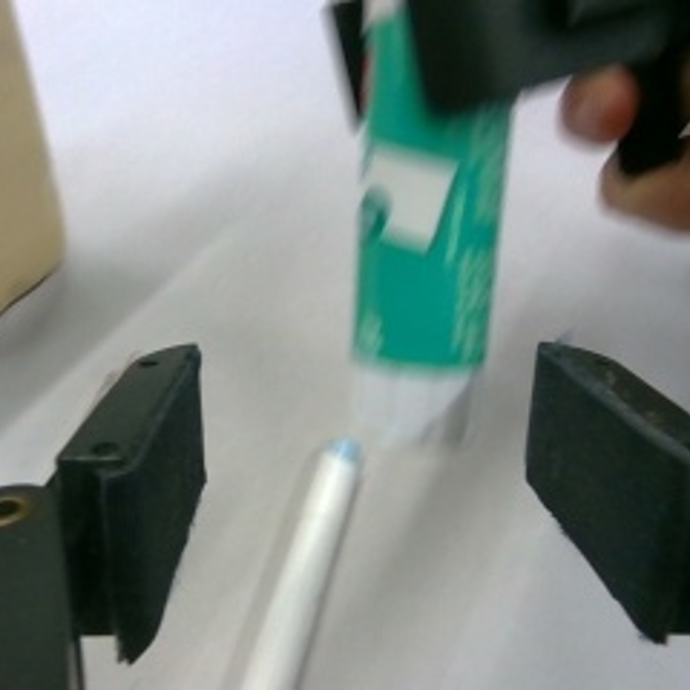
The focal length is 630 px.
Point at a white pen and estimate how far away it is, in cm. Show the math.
Position in the image: (288, 625)
Edge pixels: (284, 560), (328, 574)
Span in the image = sqrt((328 - 284)**2 + (574 - 560)**2) = 46 px
Actual span ~ 1.3 cm
Depth = focal length * actual span / span in the image = 630 * 1.3 / 46 = 17.8 cm
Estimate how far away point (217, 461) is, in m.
0.200
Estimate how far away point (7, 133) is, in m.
0.178
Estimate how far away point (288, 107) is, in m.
0.330
